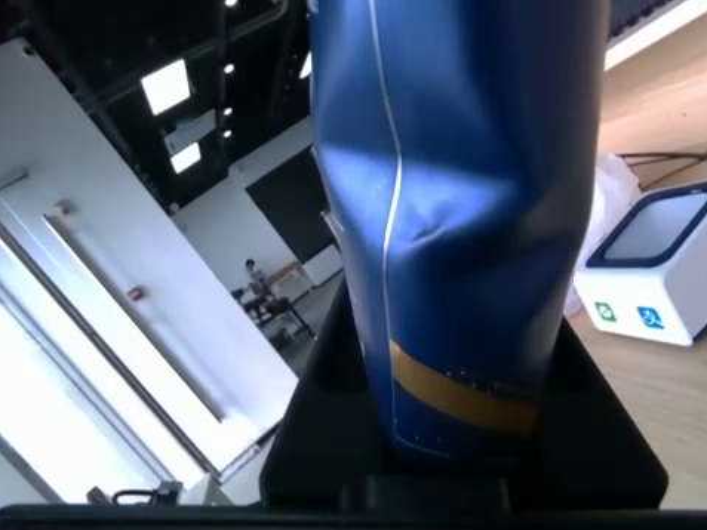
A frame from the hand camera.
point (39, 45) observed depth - 363.9 centimeters
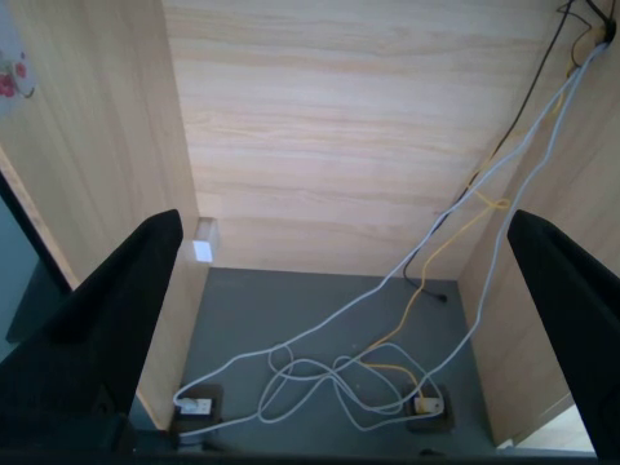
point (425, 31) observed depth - 76.2 centimeters
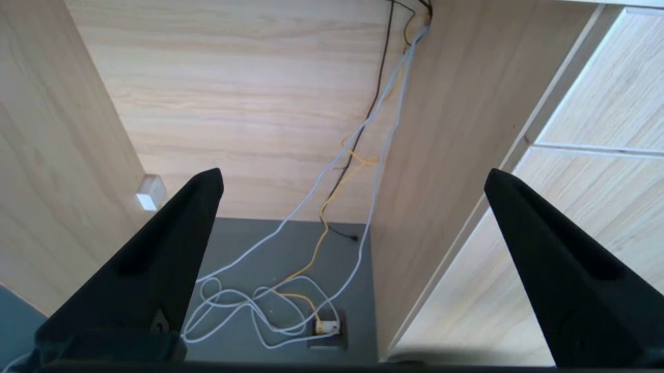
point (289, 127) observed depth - 94.0 centimeters
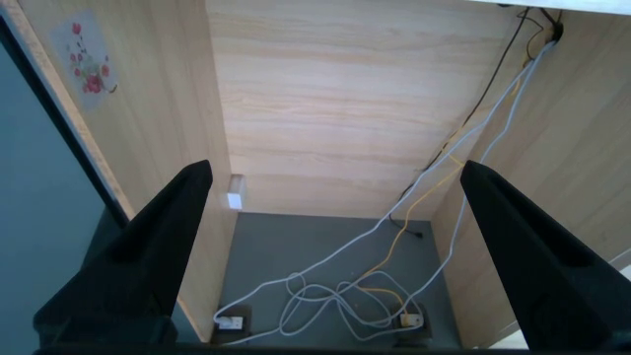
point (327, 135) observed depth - 94.8 centimeters
